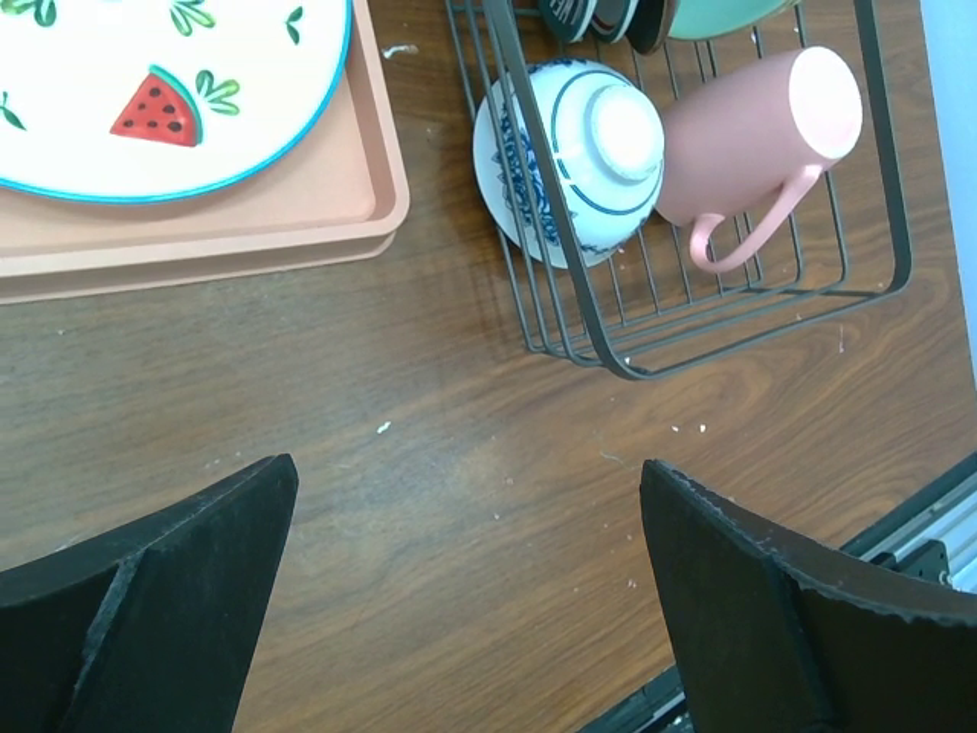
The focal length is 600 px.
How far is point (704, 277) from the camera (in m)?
0.437
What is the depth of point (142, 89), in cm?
24.3
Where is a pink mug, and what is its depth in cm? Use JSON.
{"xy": [741, 130], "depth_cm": 31.5}
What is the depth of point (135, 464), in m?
0.264
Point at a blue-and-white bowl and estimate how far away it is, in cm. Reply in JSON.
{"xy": [588, 145], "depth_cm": 29.4}
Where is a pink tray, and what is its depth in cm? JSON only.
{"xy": [229, 245], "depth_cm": 25.0}
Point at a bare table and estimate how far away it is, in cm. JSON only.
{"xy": [458, 581], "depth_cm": 33.9}
